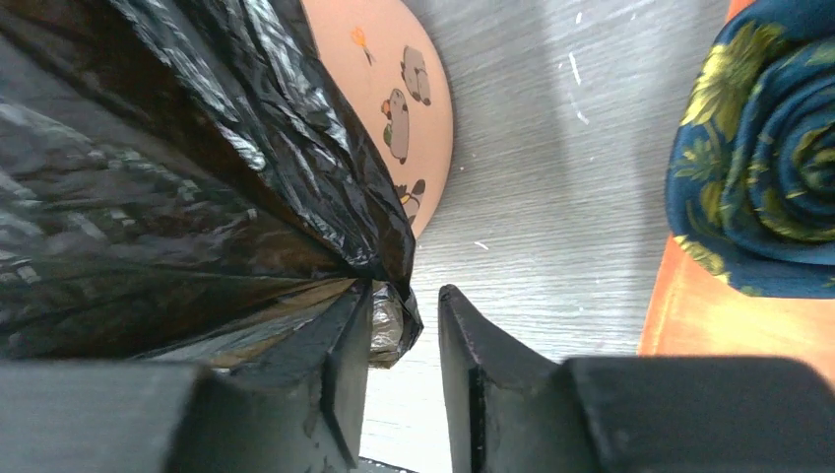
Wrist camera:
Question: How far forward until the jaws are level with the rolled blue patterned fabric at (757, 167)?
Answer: Still 0.043 m.

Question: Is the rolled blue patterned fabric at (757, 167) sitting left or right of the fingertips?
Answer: Right, that's it.

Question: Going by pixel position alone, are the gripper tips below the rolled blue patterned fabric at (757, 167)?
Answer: Yes.

